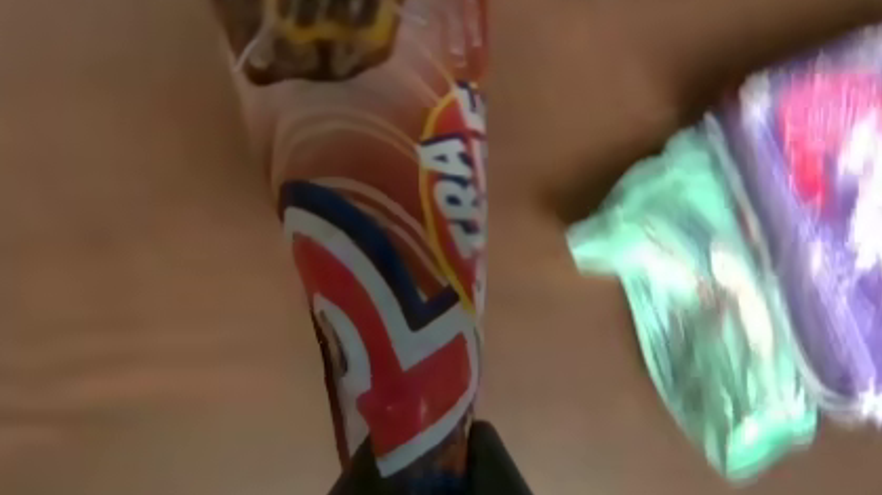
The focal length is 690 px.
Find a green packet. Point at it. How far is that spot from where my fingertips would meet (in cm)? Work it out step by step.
Where the fingertips would meet: at (419, 459), depth ≈ 9.5 cm
Green packet: at (662, 239), depth ≈ 24.9 cm
Forward = object depth − fingertip depth = 24.9 − 9.5 = 15.4 cm
Right of the fingertips ≈ 8.7 cm
Down from the fingertips ≈ -2.6 cm
Distance = √(forward² + right² + down²) = √(15.4² + 8.7² + (-2.6)²) = 17.9 cm
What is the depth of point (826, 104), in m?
0.246
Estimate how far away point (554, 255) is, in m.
0.288
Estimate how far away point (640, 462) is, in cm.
27.5
